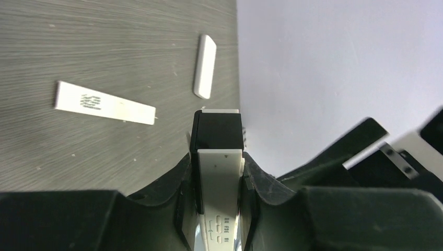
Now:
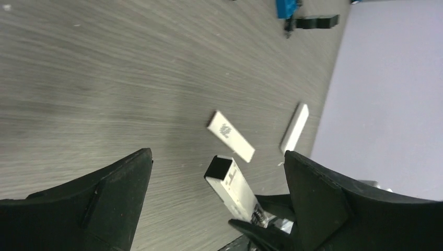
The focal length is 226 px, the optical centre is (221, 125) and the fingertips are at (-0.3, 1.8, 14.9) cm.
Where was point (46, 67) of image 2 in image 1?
out of view
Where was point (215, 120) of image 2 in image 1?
[62, 95]
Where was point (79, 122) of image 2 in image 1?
out of view
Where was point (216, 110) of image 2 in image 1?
[57, 81]
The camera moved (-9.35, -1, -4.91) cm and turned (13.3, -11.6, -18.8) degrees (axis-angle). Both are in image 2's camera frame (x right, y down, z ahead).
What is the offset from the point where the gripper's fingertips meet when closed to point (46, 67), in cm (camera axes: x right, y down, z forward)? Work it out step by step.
In image 1: out of view, so can't triangulate
Estimated depth: about 15.4 cm
Right of the camera: about -12.1 cm
Down from the camera: about -4.0 cm
Offset = (right, down, depth) - fingertips = (-12.1, -4.0, 15.4) - (-0.3, 1.8, 14.9) = (-11.8, -5.8, 0.5) cm
Between the fingers? no
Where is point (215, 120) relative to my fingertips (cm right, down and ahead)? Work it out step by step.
In image 1: (62, 95)
Lens distortion: small
Corrected for the turn = (62, 95) rotated by (-13.3, 11.6, 18.8) degrees = (132, 111)
Shift in x = 132 - 215 = -83 px
Pixels from centre = 132 - 221 = -89 px
Depth = (focal length * move right - pixels from centre * move ahead) / shift = (226 * (-9.35) - (-89) * (-4.91)) / (-83) = (-2113.1 - 436.99) / (-83) = -2550.09 / (-83) = 30.7 cm
Right of the camera = (x - centre x) * depth / focal length = (215 - 221) * 30.7 / 226 = -0.8 cm
Down from the camera = (y - centre y) * depth / focal length = (120 - 125) * 30.7 / 226 = -0.7 cm
Offset = (right, down, depth) - fingertips = (-0.8, -0.7, 30.7) - (-0.3, 1.8, 14.9) = (-0.5, -2.5, 15.8) cm
Between the fingers? no
